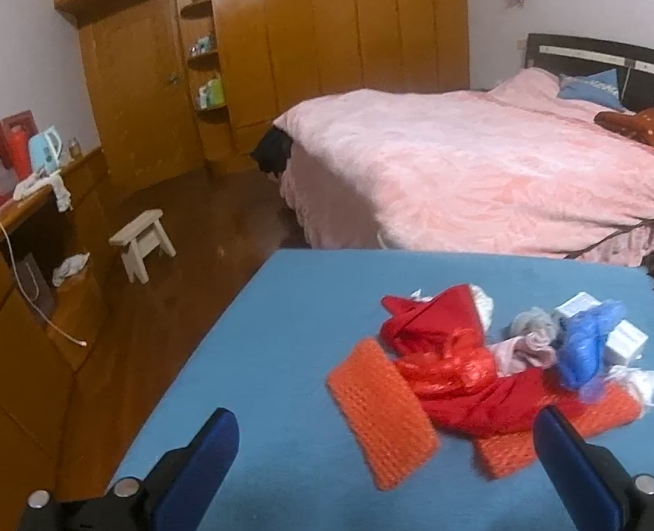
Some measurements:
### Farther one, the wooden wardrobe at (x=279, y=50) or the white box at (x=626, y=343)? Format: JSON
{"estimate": "wooden wardrobe"}

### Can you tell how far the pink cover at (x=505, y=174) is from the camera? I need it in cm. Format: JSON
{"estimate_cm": 69.2}

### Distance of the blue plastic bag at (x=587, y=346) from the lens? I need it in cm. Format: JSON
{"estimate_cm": 24.1}

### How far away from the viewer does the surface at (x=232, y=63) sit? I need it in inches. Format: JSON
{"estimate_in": 101.6}

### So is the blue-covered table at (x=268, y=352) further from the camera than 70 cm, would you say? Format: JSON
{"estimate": false}

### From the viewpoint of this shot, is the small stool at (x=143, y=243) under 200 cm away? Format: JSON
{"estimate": true}

